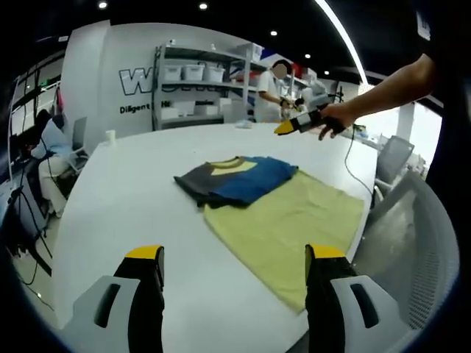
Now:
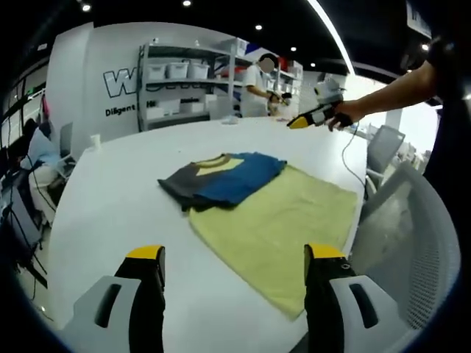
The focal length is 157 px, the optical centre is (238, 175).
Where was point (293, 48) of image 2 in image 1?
[307, 56]
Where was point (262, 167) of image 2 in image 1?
[274, 171]
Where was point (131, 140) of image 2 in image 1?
[146, 138]
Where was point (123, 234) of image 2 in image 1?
[137, 225]
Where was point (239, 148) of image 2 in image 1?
[253, 151]
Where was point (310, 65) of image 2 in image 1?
[324, 73]
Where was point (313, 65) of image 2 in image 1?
[326, 72]
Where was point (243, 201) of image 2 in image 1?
[255, 201]
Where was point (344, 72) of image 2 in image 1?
[357, 81]
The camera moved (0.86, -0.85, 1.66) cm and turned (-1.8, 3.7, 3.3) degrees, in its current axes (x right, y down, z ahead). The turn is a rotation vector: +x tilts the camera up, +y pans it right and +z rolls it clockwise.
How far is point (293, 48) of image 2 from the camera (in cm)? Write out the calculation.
In image 1: (307, 56)
Lens distortion: too large to triangulate
Estimated depth ≈ 345.5 cm
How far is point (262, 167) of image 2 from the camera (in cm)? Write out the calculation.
In image 1: (274, 171)
Lens distortion: small
Without the rotation = (274, 171) rotated by (1.8, -3.7, -3.3) degrees = (263, 164)
Disparity in y = 164 - 167 = -3 px, too small to triangulate
Estimated depth ≈ 45.4 cm
